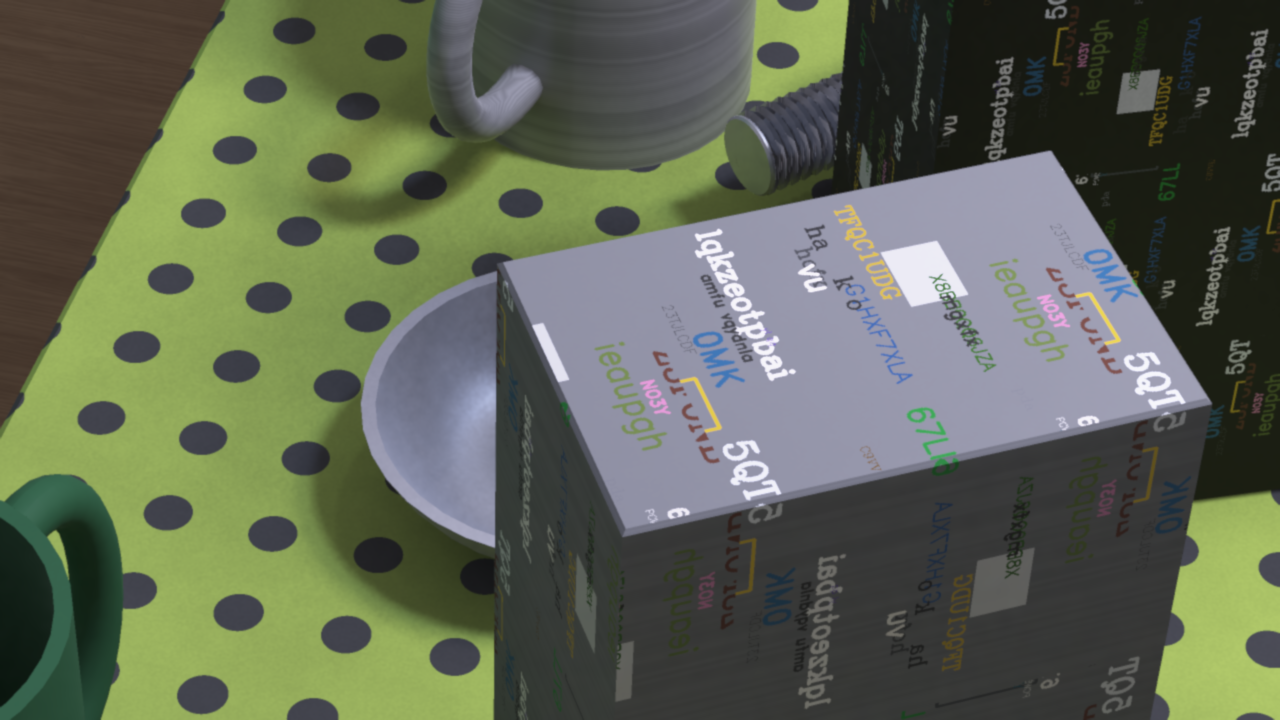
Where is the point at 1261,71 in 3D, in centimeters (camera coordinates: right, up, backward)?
(11.9, 5.5, -70.4)

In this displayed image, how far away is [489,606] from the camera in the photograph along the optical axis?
2.492 ft

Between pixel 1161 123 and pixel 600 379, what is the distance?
173 mm

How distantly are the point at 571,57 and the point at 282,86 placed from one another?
0.08 meters

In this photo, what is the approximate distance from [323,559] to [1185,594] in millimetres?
180

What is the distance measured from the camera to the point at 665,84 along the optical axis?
2.774 feet

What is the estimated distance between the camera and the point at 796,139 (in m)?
0.82

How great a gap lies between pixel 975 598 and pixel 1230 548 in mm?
196

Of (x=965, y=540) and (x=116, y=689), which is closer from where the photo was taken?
(x=965, y=540)

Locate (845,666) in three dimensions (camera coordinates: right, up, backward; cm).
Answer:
(3.3, -5.0, -59.7)

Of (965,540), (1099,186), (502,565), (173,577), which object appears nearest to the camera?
(965,540)

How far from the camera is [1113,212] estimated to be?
72.2 centimetres

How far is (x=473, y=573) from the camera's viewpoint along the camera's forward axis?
76.6 cm

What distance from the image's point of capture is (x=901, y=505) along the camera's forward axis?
1.882ft

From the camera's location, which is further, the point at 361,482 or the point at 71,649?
the point at 361,482

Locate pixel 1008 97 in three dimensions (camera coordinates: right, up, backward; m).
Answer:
(0.070, 0.050, -0.695)

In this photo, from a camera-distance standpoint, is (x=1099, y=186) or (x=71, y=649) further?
(x=1099, y=186)

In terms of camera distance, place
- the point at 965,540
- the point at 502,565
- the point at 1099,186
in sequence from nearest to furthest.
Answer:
the point at 965,540 → the point at 502,565 → the point at 1099,186

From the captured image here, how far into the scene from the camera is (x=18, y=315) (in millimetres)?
1976

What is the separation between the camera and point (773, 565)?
57.3cm

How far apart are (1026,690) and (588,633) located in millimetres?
78

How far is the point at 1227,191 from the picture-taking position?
725 mm

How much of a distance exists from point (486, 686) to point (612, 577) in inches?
7.12
